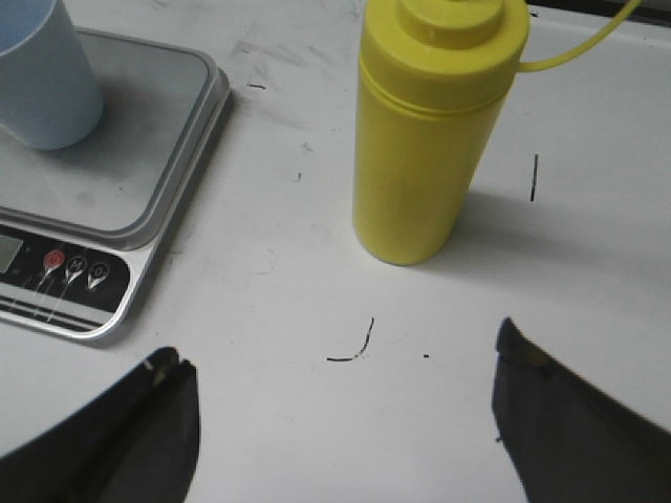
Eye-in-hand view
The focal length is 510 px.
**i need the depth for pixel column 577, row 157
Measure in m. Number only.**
0.356

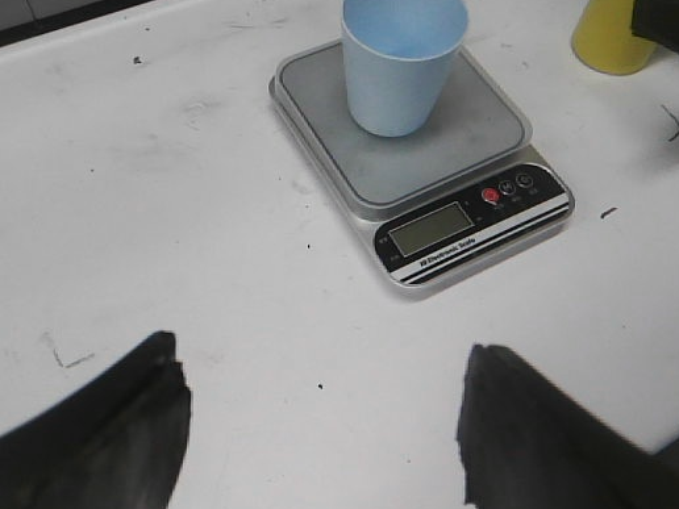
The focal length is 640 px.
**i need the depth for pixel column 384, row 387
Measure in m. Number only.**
0.389

